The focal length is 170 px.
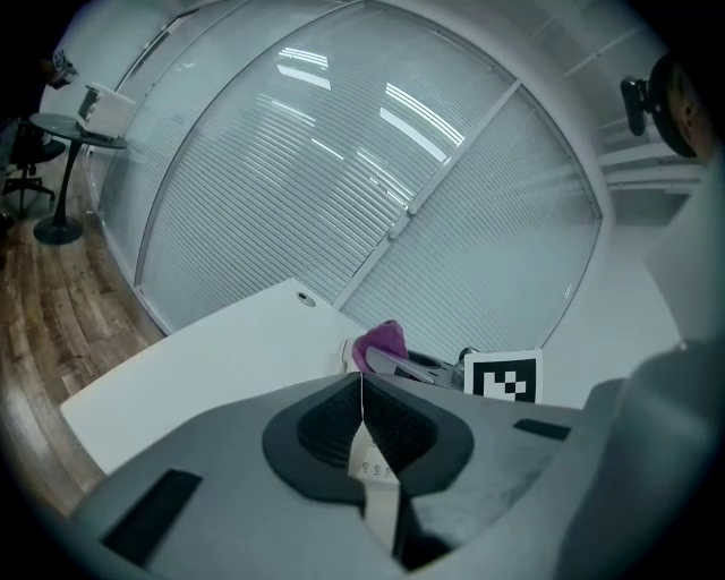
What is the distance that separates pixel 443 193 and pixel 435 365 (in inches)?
23.68

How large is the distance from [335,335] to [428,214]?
51.3 centimetres

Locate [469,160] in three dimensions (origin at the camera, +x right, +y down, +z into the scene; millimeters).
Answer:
(414, -505, 514)

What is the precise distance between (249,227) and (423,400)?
0.716 meters

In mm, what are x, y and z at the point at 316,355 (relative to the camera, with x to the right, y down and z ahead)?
(-97, 136, 331)

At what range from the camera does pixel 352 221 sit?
559 mm

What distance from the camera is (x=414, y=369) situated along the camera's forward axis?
0.543 ft

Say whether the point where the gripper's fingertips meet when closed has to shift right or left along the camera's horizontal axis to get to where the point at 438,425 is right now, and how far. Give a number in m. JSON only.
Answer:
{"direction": "right", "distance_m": 0.021}

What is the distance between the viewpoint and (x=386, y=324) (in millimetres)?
224

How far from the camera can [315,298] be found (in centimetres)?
57.2

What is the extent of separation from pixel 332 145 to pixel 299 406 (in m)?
0.709

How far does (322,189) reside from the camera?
0.531 meters

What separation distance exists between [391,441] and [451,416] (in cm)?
4.0

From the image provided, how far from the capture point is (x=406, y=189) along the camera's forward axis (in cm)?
53.7

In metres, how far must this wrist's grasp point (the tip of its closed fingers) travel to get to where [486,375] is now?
0.092

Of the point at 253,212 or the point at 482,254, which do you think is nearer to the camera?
the point at 253,212

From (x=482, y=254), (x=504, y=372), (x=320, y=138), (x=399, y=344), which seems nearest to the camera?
(x=504, y=372)

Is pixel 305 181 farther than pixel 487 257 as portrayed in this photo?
No

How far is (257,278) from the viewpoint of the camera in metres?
0.588

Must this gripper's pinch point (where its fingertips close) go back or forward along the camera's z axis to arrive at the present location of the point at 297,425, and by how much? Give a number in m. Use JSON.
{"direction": "back", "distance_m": 0.058}

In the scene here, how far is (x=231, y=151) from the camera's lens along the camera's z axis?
0.472 meters

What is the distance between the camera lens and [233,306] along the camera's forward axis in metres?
0.278

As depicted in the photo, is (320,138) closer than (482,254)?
Yes

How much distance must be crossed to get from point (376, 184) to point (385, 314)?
472mm

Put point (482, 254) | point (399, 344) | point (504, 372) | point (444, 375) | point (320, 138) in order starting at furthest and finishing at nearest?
1. point (482, 254)
2. point (320, 138)
3. point (399, 344)
4. point (444, 375)
5. point (504, 372)

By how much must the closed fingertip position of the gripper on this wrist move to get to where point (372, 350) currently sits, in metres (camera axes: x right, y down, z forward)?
(0.002, 0.025, 0.101)

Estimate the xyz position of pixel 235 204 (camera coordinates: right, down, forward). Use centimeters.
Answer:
(-49.3, -32.5, 52.6)
